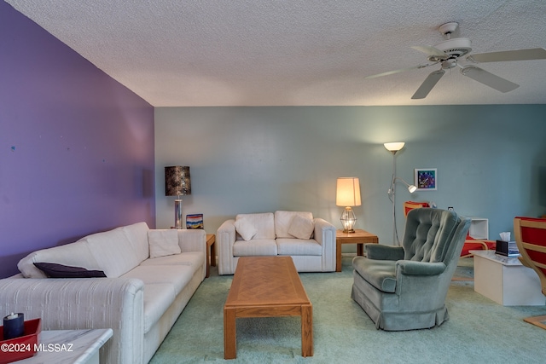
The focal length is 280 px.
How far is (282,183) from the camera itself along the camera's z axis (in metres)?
4.86

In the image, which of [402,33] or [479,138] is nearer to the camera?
[402,33]

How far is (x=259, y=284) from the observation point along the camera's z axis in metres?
2.40

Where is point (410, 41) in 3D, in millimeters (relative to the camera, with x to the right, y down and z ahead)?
(1267, -1295, 2592)

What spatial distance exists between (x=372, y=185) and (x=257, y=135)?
218 centimetres

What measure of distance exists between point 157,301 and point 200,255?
4.55 feet

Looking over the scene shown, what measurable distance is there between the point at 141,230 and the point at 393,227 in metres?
4.00

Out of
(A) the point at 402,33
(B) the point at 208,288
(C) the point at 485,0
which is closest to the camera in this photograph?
(C) the point at 485,0

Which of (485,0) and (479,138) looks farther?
(479,138)

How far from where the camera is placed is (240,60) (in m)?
2.95

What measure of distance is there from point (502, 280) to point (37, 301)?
3922 millimetres

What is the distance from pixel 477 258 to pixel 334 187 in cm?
222

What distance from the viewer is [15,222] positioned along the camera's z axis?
2.06 metres

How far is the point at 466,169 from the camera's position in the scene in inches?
195

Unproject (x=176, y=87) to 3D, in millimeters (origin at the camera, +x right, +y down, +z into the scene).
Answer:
(-1298, -1269, 3775)

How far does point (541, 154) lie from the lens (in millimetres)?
4949

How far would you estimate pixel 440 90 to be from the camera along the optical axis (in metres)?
4.08

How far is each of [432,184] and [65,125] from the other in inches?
208

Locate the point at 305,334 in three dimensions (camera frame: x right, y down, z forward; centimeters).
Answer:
(24, 111, 204)

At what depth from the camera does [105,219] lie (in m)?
3.20

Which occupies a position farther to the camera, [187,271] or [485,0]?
[187,271]

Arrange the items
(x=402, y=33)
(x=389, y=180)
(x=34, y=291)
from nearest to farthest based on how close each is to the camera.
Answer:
(x=34, y=291), (x=402, y=33), (x=389, y=180)

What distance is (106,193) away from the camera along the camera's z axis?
3.22 m
